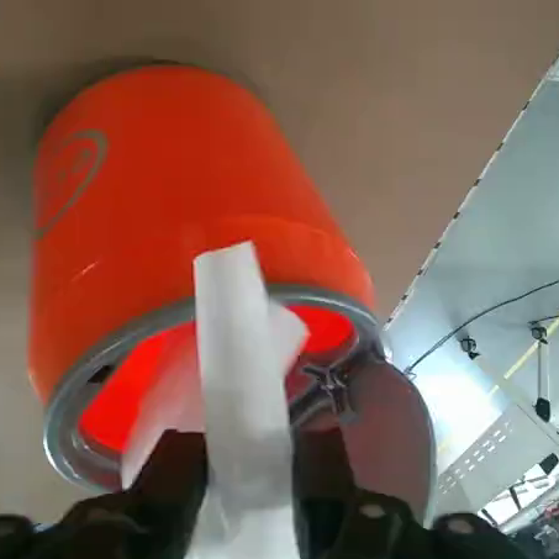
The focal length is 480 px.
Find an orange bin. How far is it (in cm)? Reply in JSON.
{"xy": [165, 167], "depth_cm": 21.3}
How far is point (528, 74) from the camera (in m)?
0.392
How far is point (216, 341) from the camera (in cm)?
14.4
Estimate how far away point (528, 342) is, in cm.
250.3
